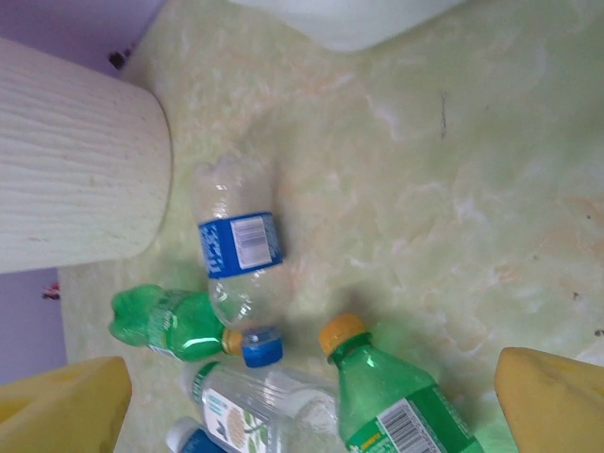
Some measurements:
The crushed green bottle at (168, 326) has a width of 5.5 cm.
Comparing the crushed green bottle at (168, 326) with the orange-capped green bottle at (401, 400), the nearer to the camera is the orange-capped green bottle.
